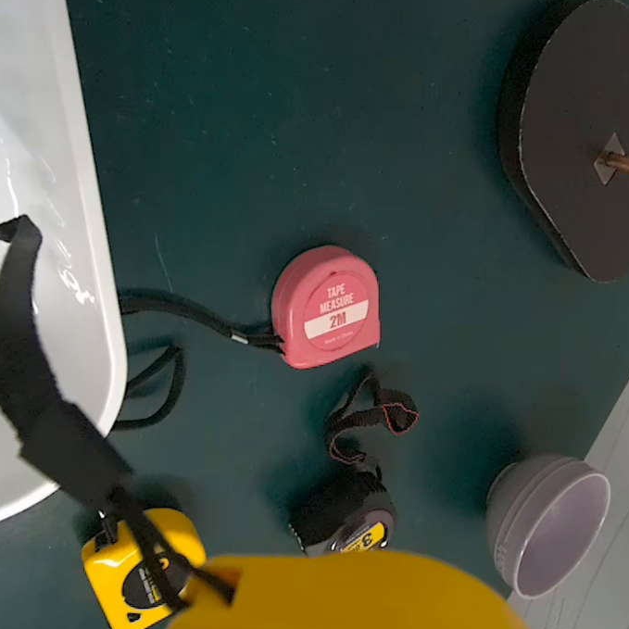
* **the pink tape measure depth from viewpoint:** 316 mm.
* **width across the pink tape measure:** 59 mm.
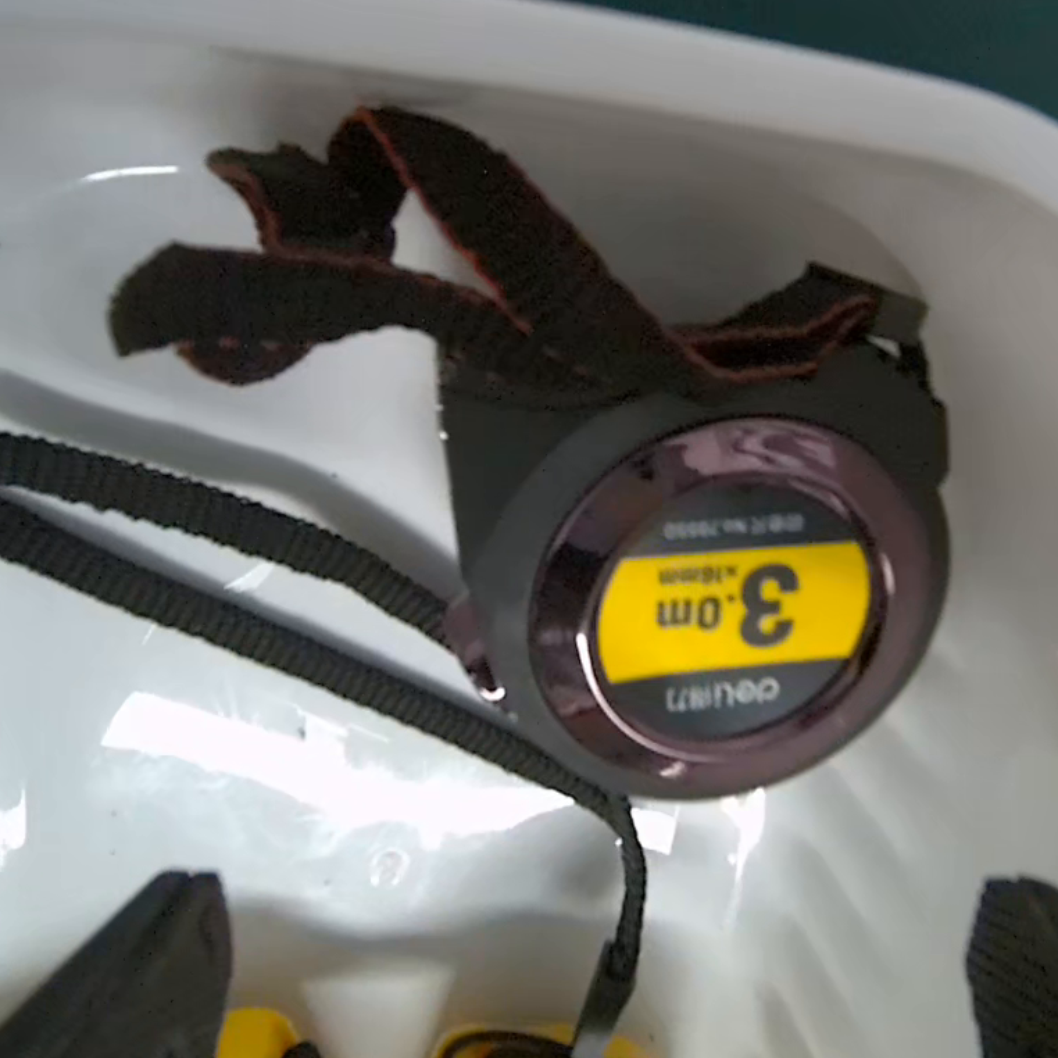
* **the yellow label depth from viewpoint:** 111 mm.
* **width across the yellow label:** 14 mm.
